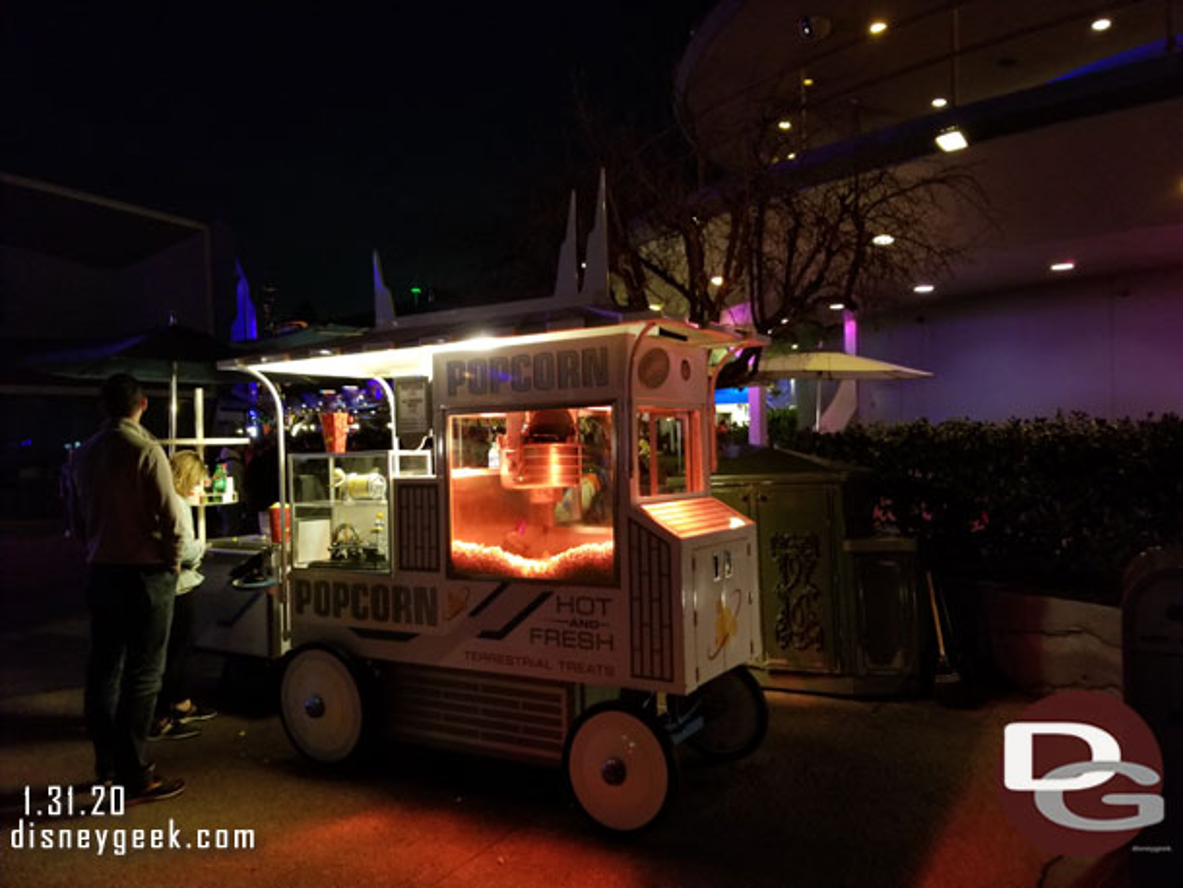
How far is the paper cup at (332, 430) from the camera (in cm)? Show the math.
Endpoints: (334, 411), (334, 454)
Physical size ≈ 31.4 cm
Size in pixels = 454 - 411 = 43 px
Focal length ≈ 820 px
Depth = focal length × physical size / size in pixels = 820 × 31.4 / 43 = 598.8 cm
